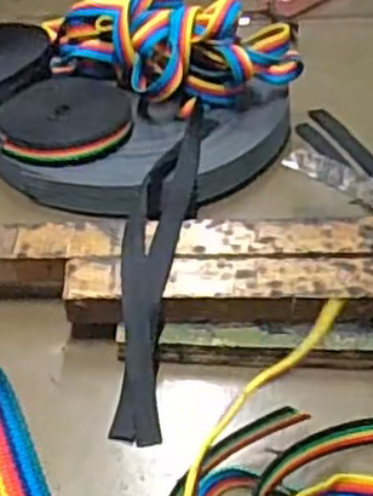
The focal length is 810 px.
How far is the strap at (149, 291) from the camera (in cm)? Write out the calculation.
Edges: (195, 107), (146, 447)
True span ≈ 24.1 cm
Span in the image = sqrt((195 - 146)^2 + (447 - 107)^2) = 344 px
Distance from the camera = focal length * true span / span in the image = 810 * 24.1 / 344 = 56.7 cm
